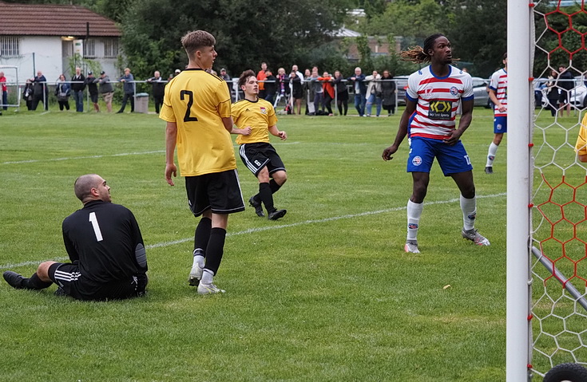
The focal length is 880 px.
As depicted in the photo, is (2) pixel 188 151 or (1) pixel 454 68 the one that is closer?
(2) pixel 188 151

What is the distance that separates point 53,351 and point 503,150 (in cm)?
1538

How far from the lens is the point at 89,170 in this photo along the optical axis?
15.3 meters

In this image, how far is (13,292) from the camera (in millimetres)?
6488

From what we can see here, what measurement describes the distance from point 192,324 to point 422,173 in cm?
321

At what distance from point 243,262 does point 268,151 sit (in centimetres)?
317

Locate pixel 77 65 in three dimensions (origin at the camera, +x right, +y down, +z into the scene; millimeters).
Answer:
(-11520, -6698, 47125)

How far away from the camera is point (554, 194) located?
38.5ft

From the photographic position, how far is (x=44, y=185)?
1316cm

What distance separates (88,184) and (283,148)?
44.1 ft

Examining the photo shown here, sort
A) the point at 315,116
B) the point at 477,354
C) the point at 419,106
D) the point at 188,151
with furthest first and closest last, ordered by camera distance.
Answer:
1. the point at 315,116
2. the point at 419,106
3. the point at 188,151
4. the point at 477,354

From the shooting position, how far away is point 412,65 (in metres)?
49.9

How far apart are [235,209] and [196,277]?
2.02ft

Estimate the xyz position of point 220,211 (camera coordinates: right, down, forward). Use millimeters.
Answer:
(-540, 153, 6480)

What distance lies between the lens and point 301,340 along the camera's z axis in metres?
5.23

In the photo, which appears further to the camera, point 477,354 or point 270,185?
point 270,185

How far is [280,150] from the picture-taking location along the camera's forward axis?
19.2 meters

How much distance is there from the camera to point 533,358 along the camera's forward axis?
4785 millimetres

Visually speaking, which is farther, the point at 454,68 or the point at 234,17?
the point at 234,17

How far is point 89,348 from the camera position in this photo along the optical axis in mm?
5086

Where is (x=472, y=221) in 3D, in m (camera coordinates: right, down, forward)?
(1.71, 0.29, 8.45)

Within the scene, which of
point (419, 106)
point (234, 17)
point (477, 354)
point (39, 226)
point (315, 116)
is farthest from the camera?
point (234, 17)

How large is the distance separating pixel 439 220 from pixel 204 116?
13.9 feet
